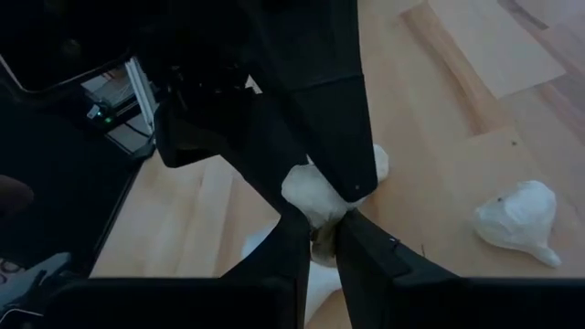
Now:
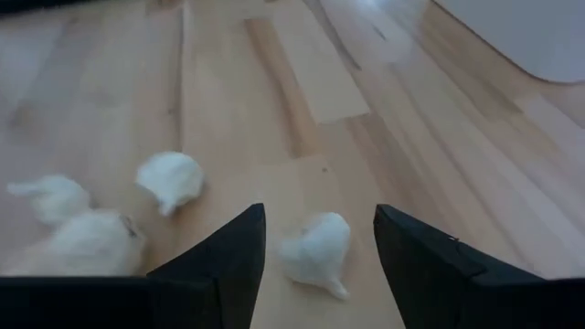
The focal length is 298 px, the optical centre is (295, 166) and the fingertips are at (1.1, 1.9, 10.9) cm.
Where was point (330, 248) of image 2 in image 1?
[532, 212]
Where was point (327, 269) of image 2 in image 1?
[532, 234]
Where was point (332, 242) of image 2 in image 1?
[535, 208]
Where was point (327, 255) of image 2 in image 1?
[529, 219]
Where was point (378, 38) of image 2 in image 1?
out of view
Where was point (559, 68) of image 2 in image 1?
out of view
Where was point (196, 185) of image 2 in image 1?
[385, 168]
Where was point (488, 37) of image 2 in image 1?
out of view
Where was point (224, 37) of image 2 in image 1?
[385, 35]
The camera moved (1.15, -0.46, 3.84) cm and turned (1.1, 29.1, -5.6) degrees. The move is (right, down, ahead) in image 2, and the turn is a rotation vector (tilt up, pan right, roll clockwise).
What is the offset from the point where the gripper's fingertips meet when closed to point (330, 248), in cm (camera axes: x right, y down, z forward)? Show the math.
Same point in image 1: (532, 212)
Lens distortion: small
With the camera's turn undone = (532, 212) rotated by (-1.1, -29.1, 5.6) degrees = (340, 220)
Shift in y = 220 - 248 = -28 px
Pixels from centre = 220 - 166 = 54 px
Depth = (focal length * move down - pixels from centre * move ahead) / shift = (298 * (-0.46) - 54 * 3.84) / (-28) = (-137.08 - 207.36) / (-28) = -344.44 / (-28) = 12.3 cm
Right of the camera = (x - centre x) * depth / focal length = (330 - 295) * 12.3 / 298 = 1.4 cm
Down from the camera = (y - centre y) * depth / focal length = (248 - 166) * 12.3 / 298 = 3.4 cm
From the fingertips = (right, down, depth) - fingertips = (1.4, 3.4, 12.3) - (1.1, 1.9, 10.9) = (0.3, 1.5, 1.4) cm
Between the fingers? no
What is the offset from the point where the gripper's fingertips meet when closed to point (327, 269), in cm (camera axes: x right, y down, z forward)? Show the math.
Same point in image 1: (532, 234)
Lens distortion: small
With the camera's turn undone = (532, 234) rotated by (-1.1, -29.1, 5.6) degrees = (339, 237)
Shift in y = 237 - 269 = -32 px
Pixels from centre = 237 - 166 = 71 px
Depth = (focal length * move down - pixels from centre * move ahead) / shift = (298 * (-0.46) - 71 * 3.84) / (-32) = (-137.08 - 272.64) / (-32) = -409.72 / (-32) = 12.8 cm
Right of the camera = (x - centre x) * depth / focal length = (327 - 295) * 12.8 / 298 = 1.4 cm
Down from the camera = (y - centre y) * depth / focal length = (269 - 166) * 12.8 / 298 = 4.4 cm
From the fingertips = (right, down, depth) - fingertips = (1.4, 4.4, 12.8) - (1.1, 1.9, 10.9) = (0.3, 2.5, 1.9) cm
Between the fingers? no
